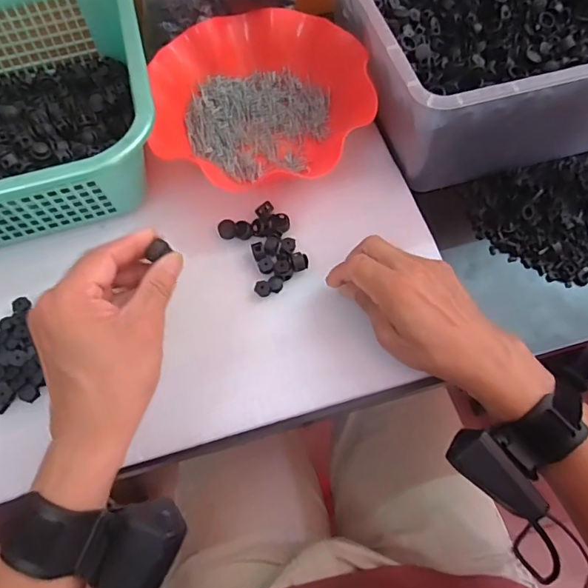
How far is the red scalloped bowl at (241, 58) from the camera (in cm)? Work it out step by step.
Endpoints: (152, 97), (377, 97)
Actual size ≈ 23.0 cm
Size in the image = 377 - 152 = 225 px
Focal length ≈ 490 px
Distance = focal length × actual size / size in the image = 490 × 23.0 / 225 = 50.1 cm
